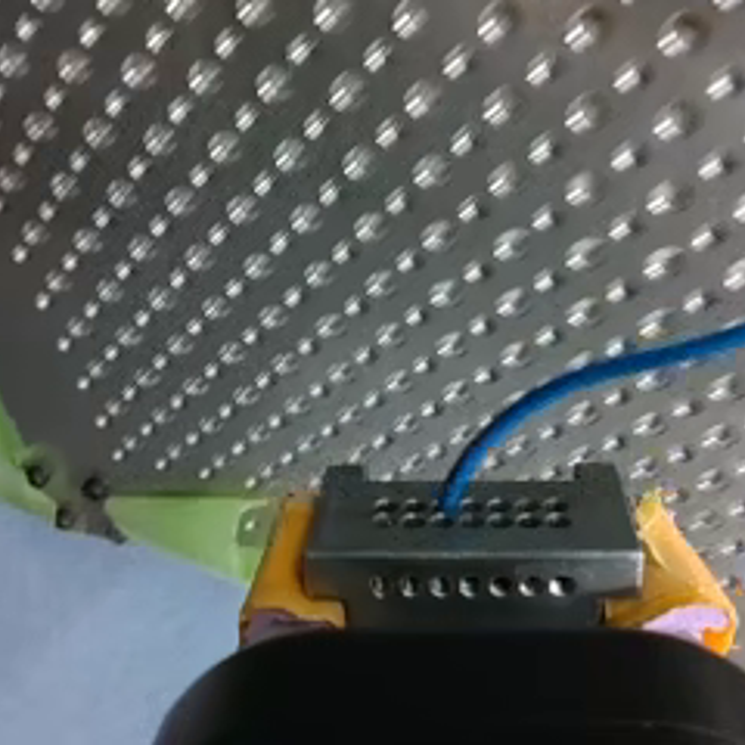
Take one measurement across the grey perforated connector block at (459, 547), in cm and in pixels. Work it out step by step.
Real size ~ 4.1 cm
Opposite edges: (308, 547), (637, 547)
Apparent size = 637 - 308 = 329 px
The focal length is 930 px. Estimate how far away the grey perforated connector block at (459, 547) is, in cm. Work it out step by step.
Distance from the camera = focal length * real size / apparent size = 930 * 4.1 / 329 = 11.6 cm
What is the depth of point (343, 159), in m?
0.249
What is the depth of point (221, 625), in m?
0.511
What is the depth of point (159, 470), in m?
0.386
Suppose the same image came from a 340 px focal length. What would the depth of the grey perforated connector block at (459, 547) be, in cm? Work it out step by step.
Distance from the camera = focal length * real size / apparent size = 340 * 4.1 / 329 = 4.2 cm
